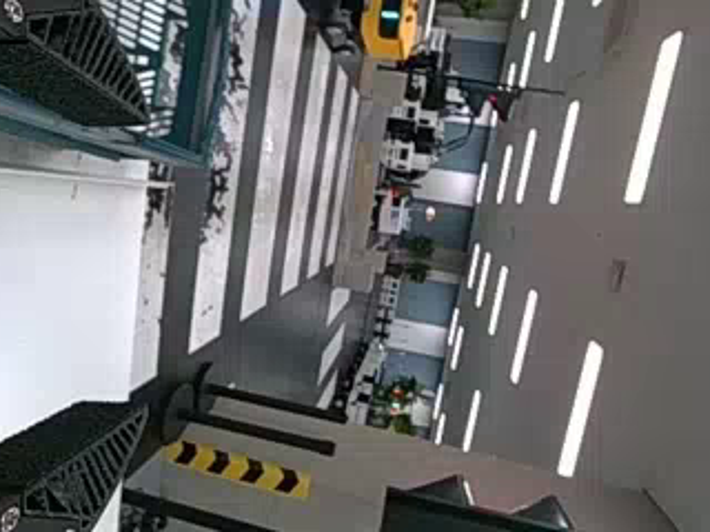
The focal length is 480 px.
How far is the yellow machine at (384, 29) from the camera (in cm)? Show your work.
Physical size: about 48.1 cm
Endpoints: (362, 29), (416, 29)
Apparent size = 416 - 362 = 54 px
Distance = focal length * physical size / apparent size = 480 * 48.1 / 54 = 427.6 cm
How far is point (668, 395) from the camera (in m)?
2.79
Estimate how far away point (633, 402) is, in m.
3.20
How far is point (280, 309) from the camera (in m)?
4.37
